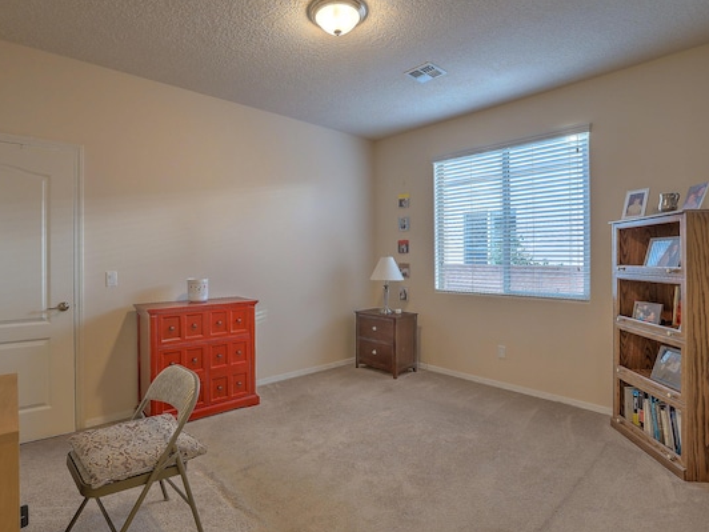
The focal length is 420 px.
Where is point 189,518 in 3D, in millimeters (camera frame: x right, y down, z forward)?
(-824, 1255, 2065)

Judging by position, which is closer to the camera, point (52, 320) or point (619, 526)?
point (619, 526)

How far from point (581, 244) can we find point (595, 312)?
0.58 metres

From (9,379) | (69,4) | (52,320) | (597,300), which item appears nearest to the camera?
(9,379)

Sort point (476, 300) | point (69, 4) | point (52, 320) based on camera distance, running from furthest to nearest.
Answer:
point (476, 300) → point (52, 320) → point (69, 4)

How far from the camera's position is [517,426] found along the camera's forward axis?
329cm

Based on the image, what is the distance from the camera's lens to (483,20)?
2.65m

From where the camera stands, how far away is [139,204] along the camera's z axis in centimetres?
337

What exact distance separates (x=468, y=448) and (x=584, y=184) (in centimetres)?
239

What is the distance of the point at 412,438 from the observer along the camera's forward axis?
3050mm

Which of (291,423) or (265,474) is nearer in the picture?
(265,474)

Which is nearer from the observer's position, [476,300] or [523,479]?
[523,479]

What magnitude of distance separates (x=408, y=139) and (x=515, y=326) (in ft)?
7.91

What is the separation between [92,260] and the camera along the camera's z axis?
3123 millimetres

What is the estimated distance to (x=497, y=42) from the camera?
2910 mm

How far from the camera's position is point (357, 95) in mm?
3811

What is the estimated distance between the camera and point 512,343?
13.7ft

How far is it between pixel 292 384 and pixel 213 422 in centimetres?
110

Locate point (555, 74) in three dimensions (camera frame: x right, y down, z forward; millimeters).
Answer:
(1610, -1552, 3461)

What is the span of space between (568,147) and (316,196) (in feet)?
8.20

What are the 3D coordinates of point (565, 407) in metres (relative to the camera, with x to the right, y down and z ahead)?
(1.79, 1.20, 3.71)

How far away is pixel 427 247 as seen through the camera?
484cm

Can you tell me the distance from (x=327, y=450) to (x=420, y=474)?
0.64 metres
